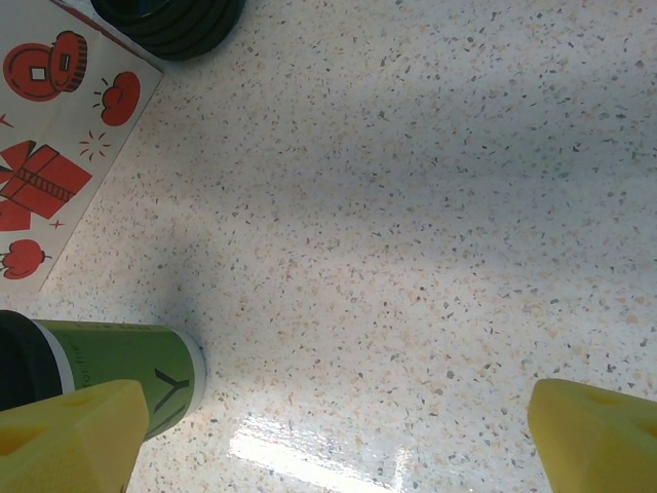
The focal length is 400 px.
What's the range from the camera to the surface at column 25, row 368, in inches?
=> 6.1 in
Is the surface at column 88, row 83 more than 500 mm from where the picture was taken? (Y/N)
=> N
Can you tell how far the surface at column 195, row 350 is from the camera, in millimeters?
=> 253 mm
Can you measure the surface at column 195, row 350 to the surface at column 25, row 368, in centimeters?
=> 10.4 cm
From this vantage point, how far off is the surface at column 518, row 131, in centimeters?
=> 19.6 cm
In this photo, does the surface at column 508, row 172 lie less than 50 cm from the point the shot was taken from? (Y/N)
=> Y
